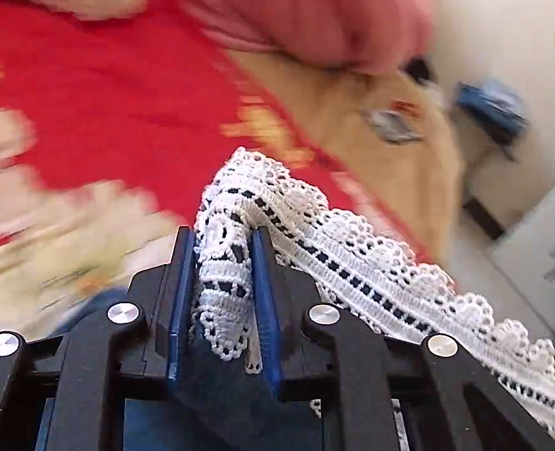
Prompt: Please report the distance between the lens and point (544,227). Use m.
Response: 1.638 m

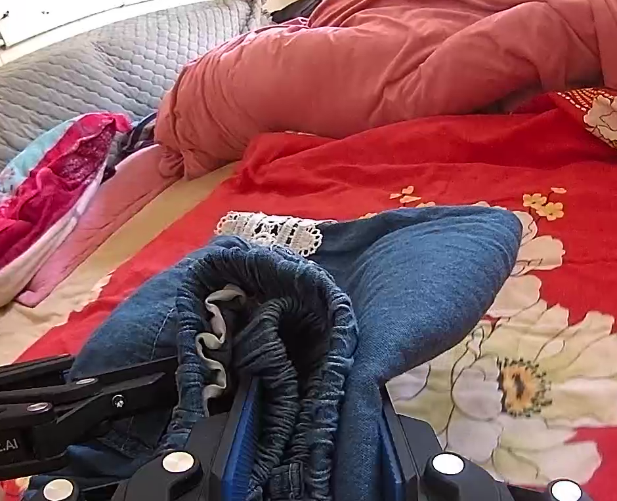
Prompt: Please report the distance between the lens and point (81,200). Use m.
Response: 0.834 m

